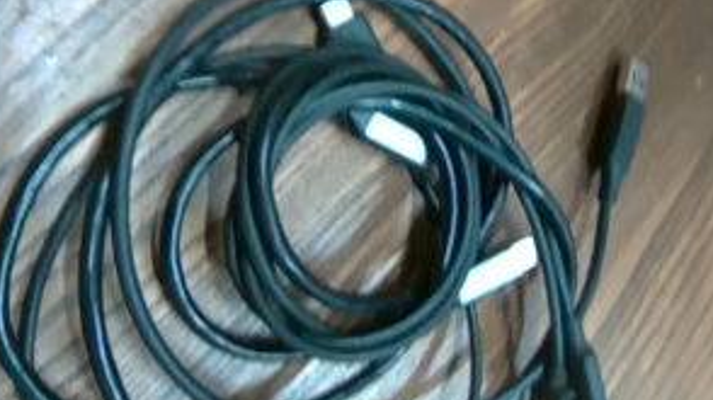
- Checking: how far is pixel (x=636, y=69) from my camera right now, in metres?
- Pixel (x=636, y=69) has a depth from the camera of 0.265 m.
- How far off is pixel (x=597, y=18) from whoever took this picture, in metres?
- Pixel (x=597, y=18) is at a depth of 0.257 m.
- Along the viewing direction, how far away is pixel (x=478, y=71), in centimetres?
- Pixel (x=478, y=71) lies at roughly 23.0 cm from the camera.
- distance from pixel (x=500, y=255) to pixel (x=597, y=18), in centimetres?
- A string stretched from pixel (x=500, y=255) to pixel (x=597, y=18) would measure 8.8 cm.
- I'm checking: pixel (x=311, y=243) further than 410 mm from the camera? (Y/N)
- N.
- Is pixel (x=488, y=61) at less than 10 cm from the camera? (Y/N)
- N.
